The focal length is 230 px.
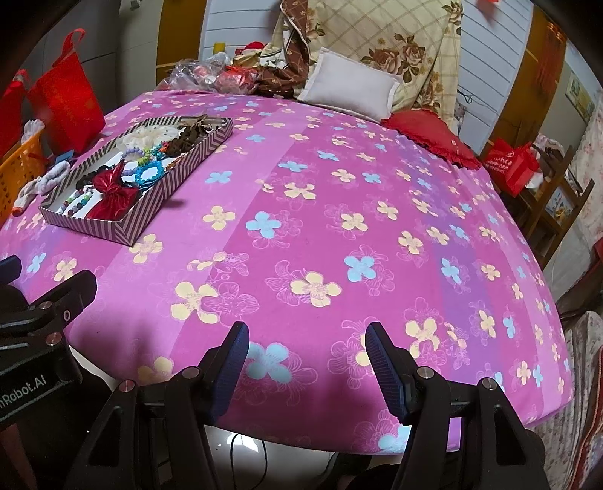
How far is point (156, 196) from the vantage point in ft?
0.73

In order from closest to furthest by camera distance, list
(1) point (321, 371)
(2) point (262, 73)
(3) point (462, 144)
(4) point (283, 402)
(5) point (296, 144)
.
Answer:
(4) point (283, 402) → (1) point (321, 371) → (5) point (296, 144) → (3) point (462, 144) → (2) point (262, 73)

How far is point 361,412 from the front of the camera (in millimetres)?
152

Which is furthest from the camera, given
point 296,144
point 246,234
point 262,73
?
point 262,73

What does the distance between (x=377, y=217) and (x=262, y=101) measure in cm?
62.7

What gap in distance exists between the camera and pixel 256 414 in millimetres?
140

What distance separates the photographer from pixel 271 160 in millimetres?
352

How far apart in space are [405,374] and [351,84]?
1.11 metres

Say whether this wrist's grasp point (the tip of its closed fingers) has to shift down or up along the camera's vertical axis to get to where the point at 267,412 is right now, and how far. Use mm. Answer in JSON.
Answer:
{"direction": "down", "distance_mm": 68}

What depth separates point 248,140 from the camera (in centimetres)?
39.3

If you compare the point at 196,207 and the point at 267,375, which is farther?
the point at 196,207

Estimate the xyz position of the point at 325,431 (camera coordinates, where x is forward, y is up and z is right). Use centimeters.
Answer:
(13.9, -12.1, 1.6)

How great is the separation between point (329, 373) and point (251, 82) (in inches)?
43.46

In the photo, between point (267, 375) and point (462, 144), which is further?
point (462, 144)

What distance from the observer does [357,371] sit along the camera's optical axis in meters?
0.17

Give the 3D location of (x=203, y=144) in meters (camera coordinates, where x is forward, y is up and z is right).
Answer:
(0.297, 0.189, -0.154)

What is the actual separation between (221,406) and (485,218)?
0.61m

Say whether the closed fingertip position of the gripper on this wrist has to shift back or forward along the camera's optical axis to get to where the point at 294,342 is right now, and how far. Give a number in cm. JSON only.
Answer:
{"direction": "forward", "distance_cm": 5.1}

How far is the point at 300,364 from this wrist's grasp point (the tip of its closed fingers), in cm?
5.6

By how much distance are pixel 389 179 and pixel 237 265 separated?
32.8 cm

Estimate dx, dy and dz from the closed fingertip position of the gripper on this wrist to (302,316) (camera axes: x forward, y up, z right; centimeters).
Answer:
(6.7, -0.5, -0.2)

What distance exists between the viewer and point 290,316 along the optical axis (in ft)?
0.64

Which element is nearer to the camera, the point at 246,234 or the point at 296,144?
the point at 246,234

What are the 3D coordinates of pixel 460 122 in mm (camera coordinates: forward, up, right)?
(897, 820, 889)

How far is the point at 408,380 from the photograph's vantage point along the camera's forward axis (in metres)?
0.07

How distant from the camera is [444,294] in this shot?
24.4cm

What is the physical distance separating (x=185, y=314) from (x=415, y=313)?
220 mm
